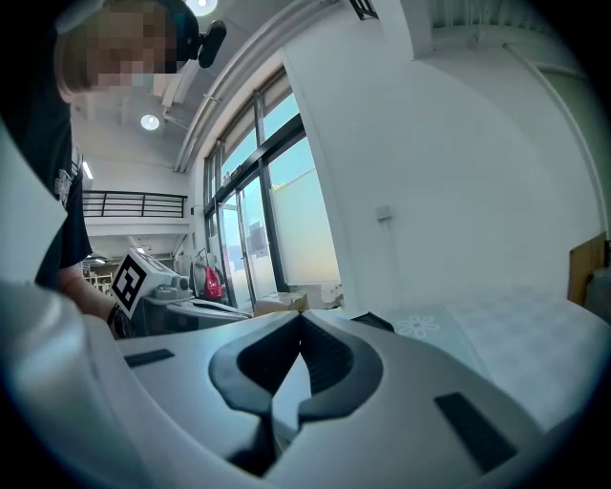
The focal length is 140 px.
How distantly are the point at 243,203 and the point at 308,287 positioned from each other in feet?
5.542

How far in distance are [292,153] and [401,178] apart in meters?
1.399

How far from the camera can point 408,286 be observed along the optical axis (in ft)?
2.416

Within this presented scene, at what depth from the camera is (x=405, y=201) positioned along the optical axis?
73.8 cm

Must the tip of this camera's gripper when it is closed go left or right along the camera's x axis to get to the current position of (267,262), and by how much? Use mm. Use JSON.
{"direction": "left", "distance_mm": 496}

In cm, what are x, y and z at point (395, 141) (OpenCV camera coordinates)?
(58.7, -64.4, 72.8)

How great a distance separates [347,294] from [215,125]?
4.278 metres

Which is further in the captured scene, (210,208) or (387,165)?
(210,208)

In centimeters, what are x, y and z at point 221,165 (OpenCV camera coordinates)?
(-196.2, -179.5, 289.6)

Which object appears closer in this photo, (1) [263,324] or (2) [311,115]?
(1) [263,324]

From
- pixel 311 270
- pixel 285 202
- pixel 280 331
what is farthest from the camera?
pixel 285 202

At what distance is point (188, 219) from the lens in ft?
11.604

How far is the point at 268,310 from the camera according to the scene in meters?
1.252

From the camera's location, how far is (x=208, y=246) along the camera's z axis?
3225mm

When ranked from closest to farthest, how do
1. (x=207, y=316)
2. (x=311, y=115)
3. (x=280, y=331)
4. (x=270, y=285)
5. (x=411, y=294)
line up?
1. (x=280, y=331)
2. (x=207, y=316)
3. (x=411, y=294)
4. (x=311, y=115)
5. (x=270, y=285)

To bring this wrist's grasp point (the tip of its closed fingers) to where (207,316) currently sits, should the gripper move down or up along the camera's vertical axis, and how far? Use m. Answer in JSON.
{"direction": "down", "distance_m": 0.030}

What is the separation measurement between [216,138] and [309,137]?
3.514 metres

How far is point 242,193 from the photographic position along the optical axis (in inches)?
89.90

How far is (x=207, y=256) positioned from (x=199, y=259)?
0.657 feet

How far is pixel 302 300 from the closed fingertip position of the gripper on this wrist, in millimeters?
1272

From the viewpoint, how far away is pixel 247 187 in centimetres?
220.3

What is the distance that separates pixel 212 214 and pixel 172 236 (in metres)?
2.100

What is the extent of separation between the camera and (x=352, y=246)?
941mm

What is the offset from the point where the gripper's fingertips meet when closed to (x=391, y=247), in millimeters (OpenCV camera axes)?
(535, -17, 688)

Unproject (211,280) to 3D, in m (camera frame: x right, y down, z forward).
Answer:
(-1.662, 0.687, 2.283)

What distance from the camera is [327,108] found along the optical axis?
0.980 m

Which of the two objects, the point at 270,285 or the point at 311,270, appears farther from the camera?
the point at 270,285
